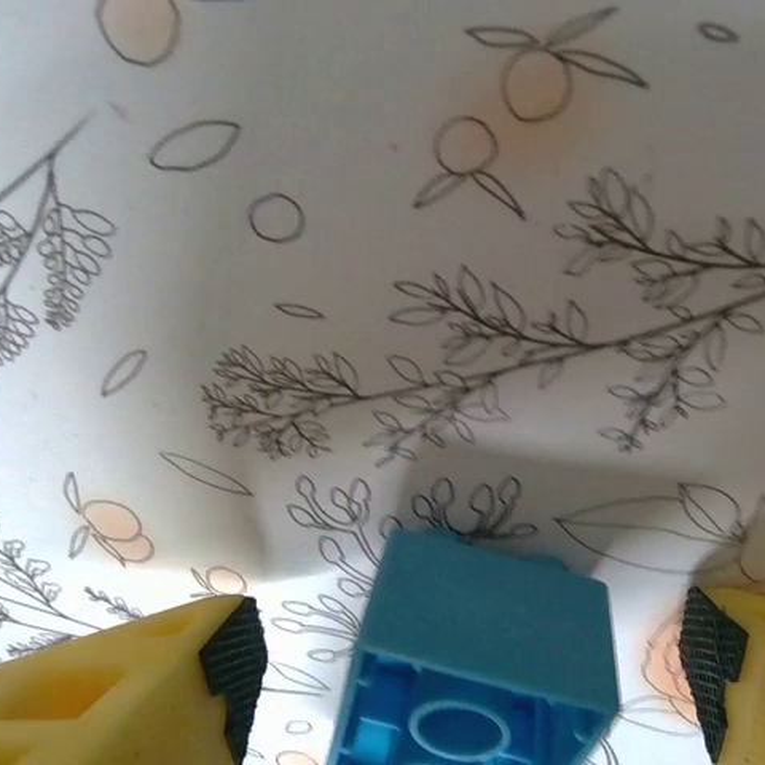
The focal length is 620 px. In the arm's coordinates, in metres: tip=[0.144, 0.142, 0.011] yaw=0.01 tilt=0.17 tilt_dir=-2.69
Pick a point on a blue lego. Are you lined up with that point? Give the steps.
Blue lego: at (483, 662)
Spot straight below the gripper: (473, 619)
Error right in the image ≈ 0.004 m
Error up in the image ≈ 0.014 m, ignoring height (the point only appears below the landing spot because of the viewpoint)
Image right, in the arm's axes = (cos(yaw), sin(yaw)) = (cos(0.01), sin(0.01)) = (1.000, 0.010)
Image up, in the arm's axes = (-sin(yaw), cos(yaw)) = (-0.010, 1.000)
Move = error right · image right + error up · image up = 0.004 · (1.000, 0.010) + 0.014 · (-0.010, 1.000) = (0.004, 0.014) m
Goal = tip + move = (0.144, 0.142) + (0.004, 0.014) = (0.148, 0.156) m
Distance to move = √(0.004² + 0.014²) = 0.015 m
Lined up (within 0.02 m)? 0.015 < 0.02, so yes
